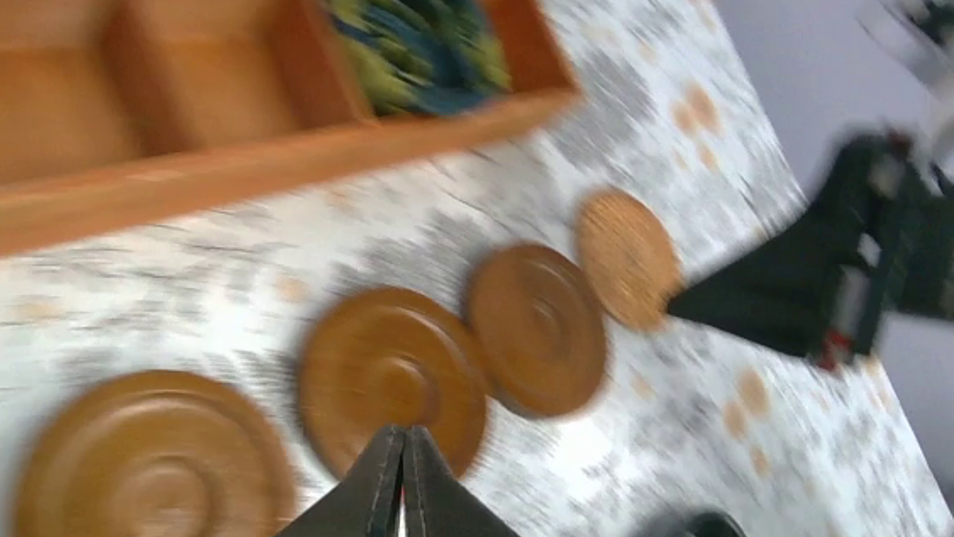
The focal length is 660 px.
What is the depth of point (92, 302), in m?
0.27
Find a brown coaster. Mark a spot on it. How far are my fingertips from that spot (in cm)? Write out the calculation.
Where the fingertips would meet: at (399, 437), depth ≈ 14.9 cm
Brown coaster: at (161, 463), depth ≈ 25.8 cm
Forward = object depth - fingertip depth = 25.8 - 14.9 = 10.9 cm
Right of the fingertips ≈ -9.6 cm
Down from the fingertips ≈ 2.4 cm
Total distance = sqrt(forward^2 + right^2 + down^2) = sqrt(10.9^2 + (-9.6)^2 + 2.4^2) = 14.7 cm
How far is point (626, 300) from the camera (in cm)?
44.8
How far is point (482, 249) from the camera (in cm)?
39.3
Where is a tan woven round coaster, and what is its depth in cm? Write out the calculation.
Location: (624, 244)
Edges: (596, 193), (660, 322)
Size in the image = sqrt((660 - 596)^2 + (322 - 193)^2) = 144 px
True size ≈ 10.1 cm
Distance from the camera = focal length * true size / size in the image = 660 * 10.1 / 144 = 46.3 cm
